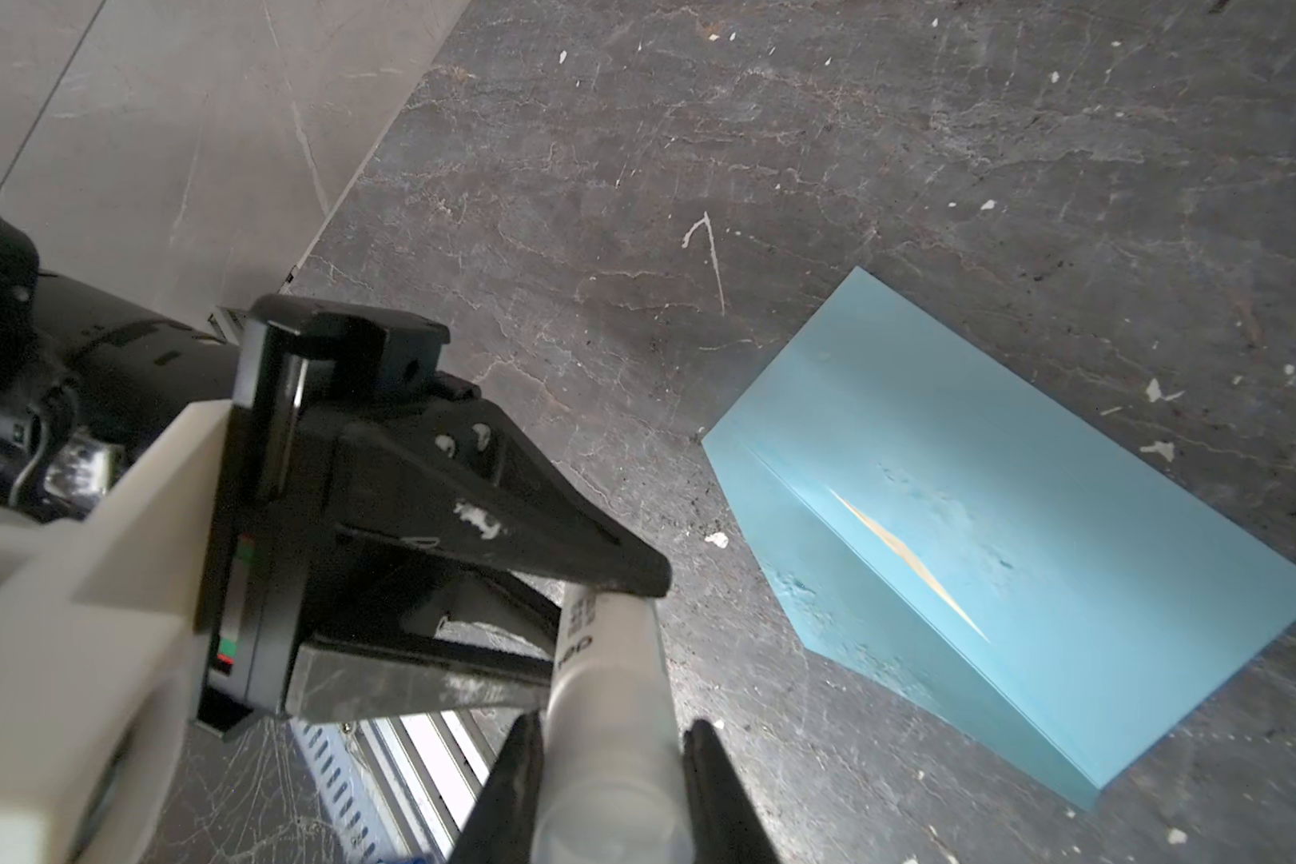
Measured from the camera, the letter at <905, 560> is 26.4 centimetres away.
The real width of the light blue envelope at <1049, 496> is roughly 14.4 centimetres.
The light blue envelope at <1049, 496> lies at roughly 24.4 centimetres from the camera.
